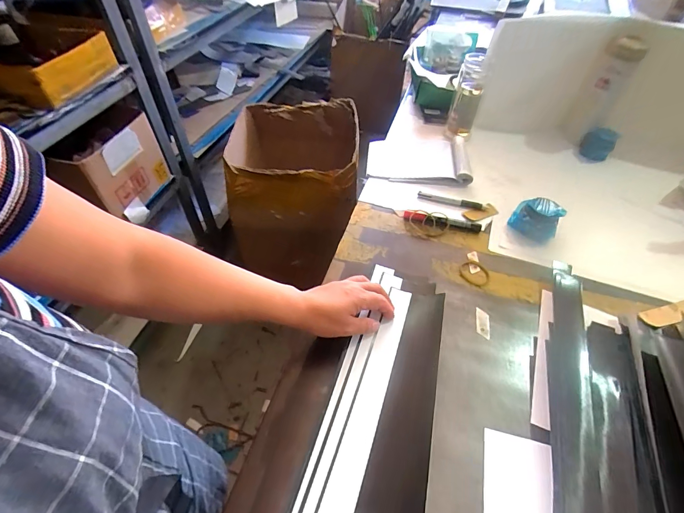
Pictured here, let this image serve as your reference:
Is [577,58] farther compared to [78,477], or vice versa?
[577,58]

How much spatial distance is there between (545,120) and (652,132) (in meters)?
0.204

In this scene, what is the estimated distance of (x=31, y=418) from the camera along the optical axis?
175 mm

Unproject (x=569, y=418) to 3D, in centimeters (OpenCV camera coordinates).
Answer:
(26.6, 18.8, 42.5)

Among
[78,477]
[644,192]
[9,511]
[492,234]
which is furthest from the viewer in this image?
[644,192]

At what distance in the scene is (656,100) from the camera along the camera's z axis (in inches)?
28.15

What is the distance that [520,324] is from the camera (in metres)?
0.528

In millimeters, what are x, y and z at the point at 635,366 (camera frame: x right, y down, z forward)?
(368, 138, 457)

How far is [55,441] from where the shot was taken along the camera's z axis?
0.182 m

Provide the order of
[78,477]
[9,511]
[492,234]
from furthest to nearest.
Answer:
[492,234]
[78,477]
[9,511]

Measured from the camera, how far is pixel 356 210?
697mm

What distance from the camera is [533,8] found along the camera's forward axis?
4.987 feet

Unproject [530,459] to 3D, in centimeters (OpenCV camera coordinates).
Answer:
(21.6, 23.2, 41.6)

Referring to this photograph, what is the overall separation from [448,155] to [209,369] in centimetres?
102.7

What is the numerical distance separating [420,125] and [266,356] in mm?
902

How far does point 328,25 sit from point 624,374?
2.595 meters

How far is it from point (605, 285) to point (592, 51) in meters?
0.498

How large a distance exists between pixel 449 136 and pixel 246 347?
0.950 m

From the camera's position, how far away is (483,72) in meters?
0.754

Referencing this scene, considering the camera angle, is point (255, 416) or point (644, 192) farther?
point (255, 416)

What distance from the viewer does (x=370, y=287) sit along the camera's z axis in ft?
1.654

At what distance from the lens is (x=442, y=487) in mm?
403

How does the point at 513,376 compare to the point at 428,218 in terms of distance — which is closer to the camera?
the point at 513,376
